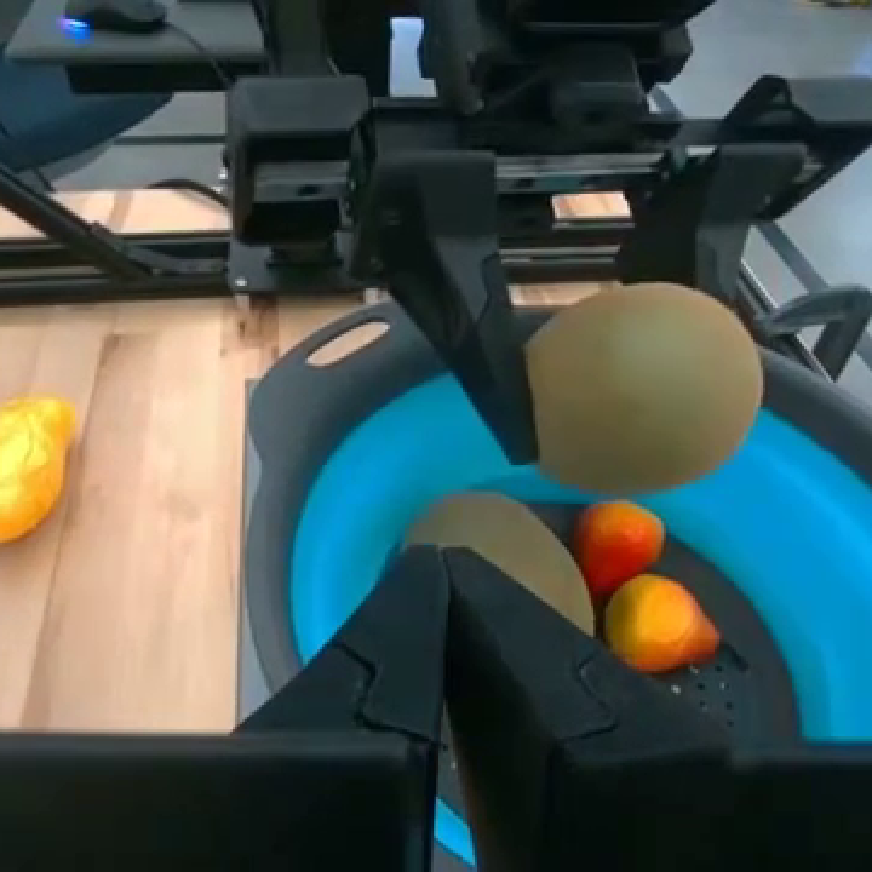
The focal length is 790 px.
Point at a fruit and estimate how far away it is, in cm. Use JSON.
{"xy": [662, 633], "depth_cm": 25.9}
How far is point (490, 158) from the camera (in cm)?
19.3
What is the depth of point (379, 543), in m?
0.25
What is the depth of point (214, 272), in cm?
64.9
